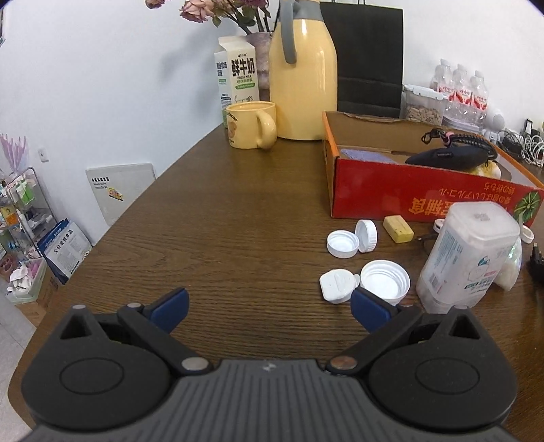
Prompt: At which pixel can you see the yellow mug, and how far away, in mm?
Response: (252, 124), 427 mm

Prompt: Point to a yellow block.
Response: (398, 230)

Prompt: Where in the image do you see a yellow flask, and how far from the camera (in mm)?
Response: (303, 75), 404 mm

